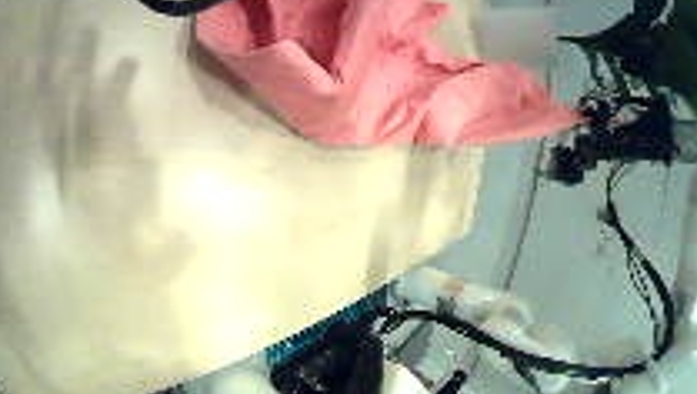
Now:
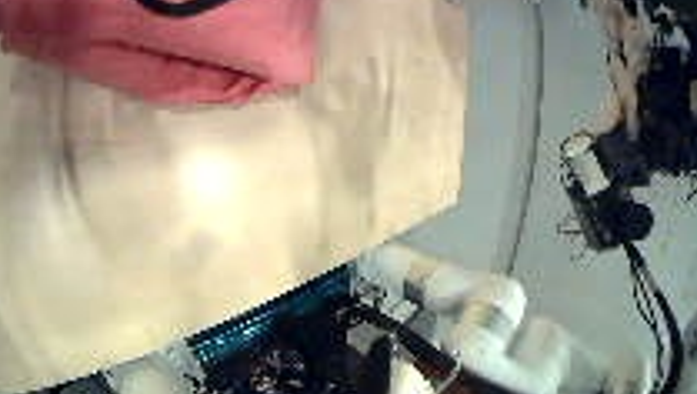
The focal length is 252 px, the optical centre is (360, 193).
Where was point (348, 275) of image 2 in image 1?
[386, 292]
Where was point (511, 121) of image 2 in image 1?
[516, 161]
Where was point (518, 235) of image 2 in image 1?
[515, 263]
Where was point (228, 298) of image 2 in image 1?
[318, 307]
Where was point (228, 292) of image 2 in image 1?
[319, 302]
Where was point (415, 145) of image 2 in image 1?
[449, 184]
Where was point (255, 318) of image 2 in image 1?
[318, 326]
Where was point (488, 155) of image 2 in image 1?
[492, 190]
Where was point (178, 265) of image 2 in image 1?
[291, 279]
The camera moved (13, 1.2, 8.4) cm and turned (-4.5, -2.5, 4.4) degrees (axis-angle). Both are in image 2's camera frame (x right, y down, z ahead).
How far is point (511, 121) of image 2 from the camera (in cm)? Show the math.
Match in image 1: (516, 161)
Lens distortion: too large to triangulate
Depth by eye ≈ 95.4 cm
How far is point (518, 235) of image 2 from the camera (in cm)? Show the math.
Match in image 1: (515, 263)
Lens distortion: too large to triangulate
Depth by eye ≈ 105.2 cm
